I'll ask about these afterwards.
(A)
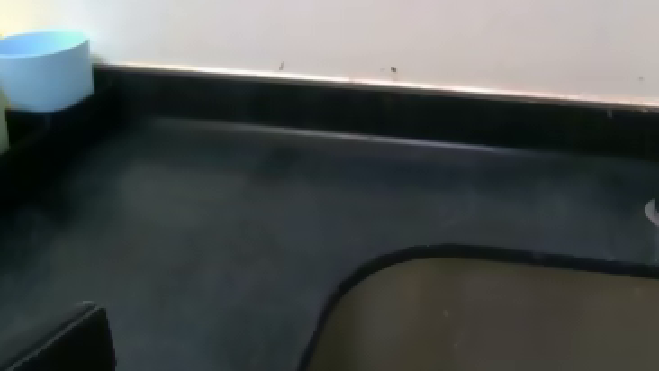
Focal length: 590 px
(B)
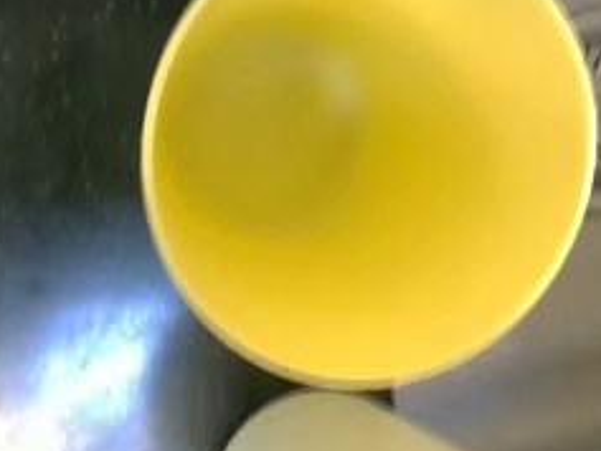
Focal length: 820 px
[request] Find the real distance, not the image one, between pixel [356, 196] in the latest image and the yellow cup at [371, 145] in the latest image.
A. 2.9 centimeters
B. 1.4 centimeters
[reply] B
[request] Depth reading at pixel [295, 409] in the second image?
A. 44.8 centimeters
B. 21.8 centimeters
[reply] B
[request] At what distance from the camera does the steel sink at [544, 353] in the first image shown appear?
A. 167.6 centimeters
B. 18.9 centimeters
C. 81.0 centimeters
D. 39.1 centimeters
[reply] D
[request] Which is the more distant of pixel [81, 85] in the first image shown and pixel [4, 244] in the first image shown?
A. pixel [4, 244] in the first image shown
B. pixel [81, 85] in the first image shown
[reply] B
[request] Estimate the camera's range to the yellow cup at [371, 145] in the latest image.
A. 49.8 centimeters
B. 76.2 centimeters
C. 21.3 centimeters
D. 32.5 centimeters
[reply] C
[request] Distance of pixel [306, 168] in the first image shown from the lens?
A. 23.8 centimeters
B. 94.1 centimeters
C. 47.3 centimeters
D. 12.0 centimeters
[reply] C
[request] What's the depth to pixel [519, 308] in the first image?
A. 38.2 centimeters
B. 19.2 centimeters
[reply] A
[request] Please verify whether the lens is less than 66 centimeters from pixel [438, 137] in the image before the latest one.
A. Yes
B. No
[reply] A
